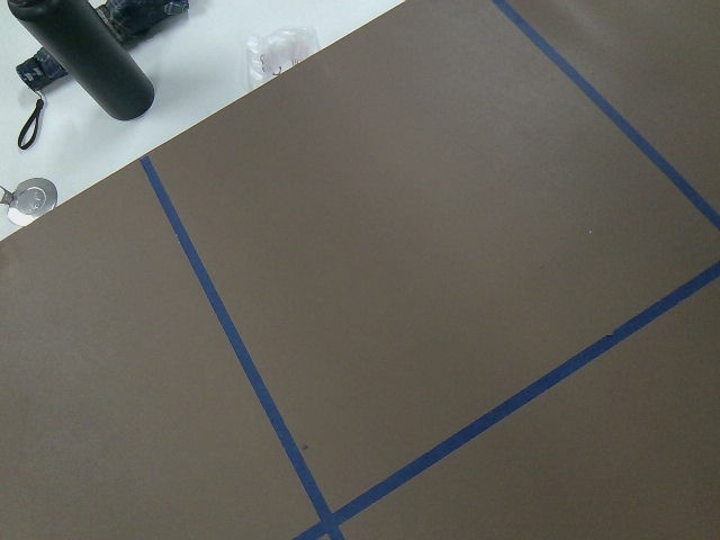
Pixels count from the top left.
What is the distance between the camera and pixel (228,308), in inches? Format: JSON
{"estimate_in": 18.9}
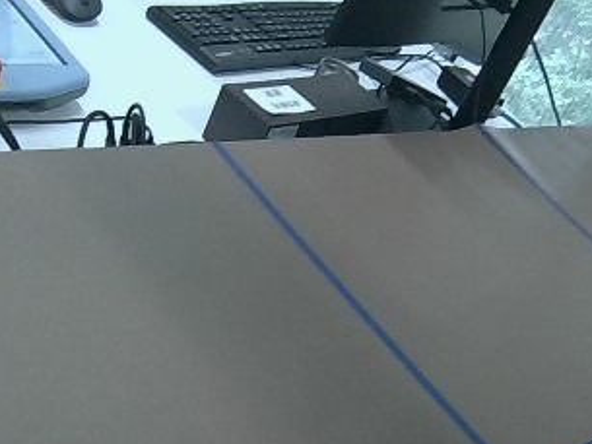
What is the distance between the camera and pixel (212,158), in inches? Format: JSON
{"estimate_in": 31.3}
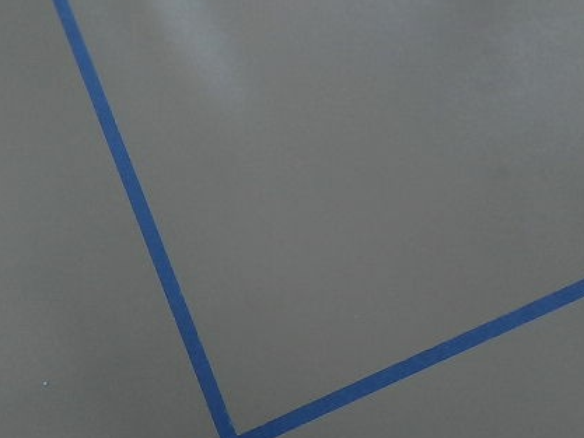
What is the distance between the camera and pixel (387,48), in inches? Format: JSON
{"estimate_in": 17.7}
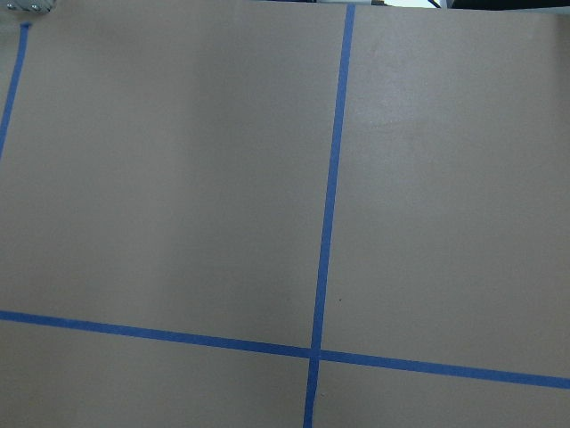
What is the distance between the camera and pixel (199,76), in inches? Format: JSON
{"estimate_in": 19.2}
